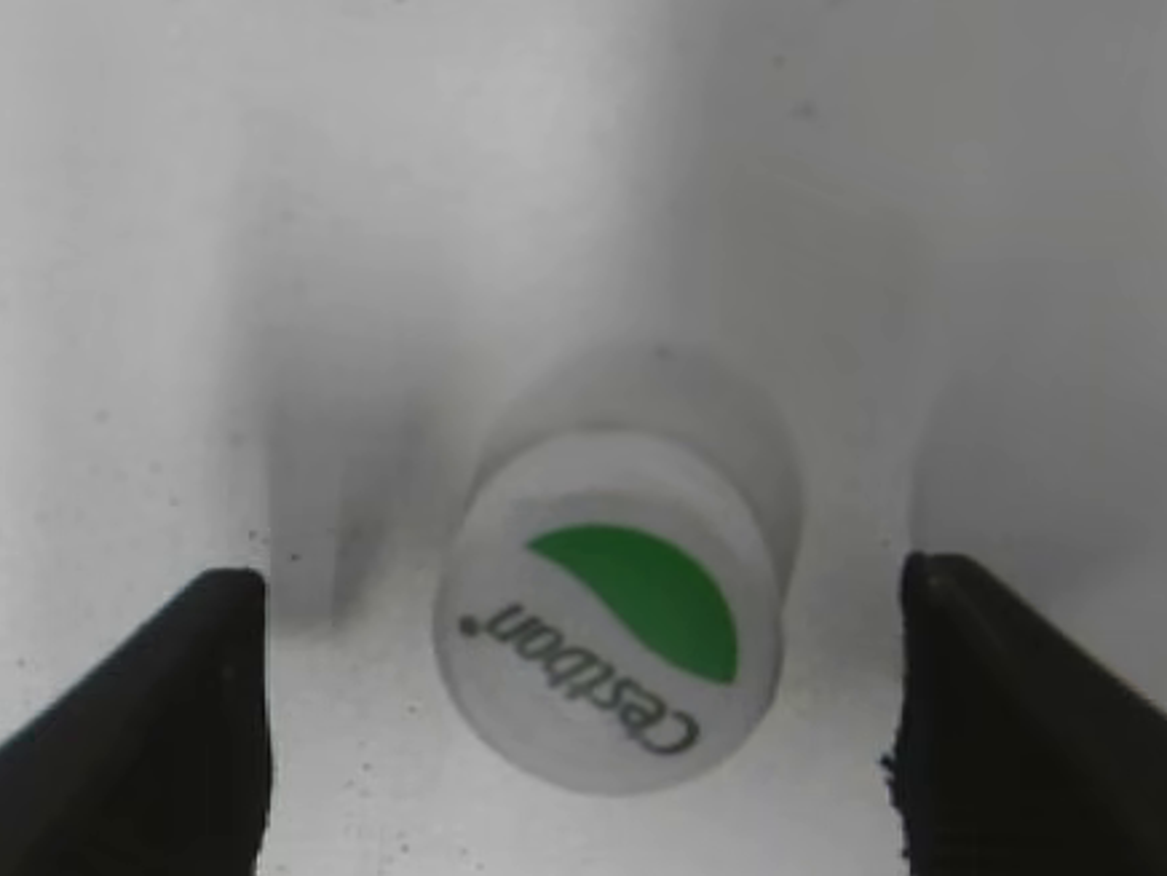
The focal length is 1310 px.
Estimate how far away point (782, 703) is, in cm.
12.5
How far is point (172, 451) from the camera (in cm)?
12.4
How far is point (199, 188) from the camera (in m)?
0.116
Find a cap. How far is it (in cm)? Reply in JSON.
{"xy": [608, 604], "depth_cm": 10.9}
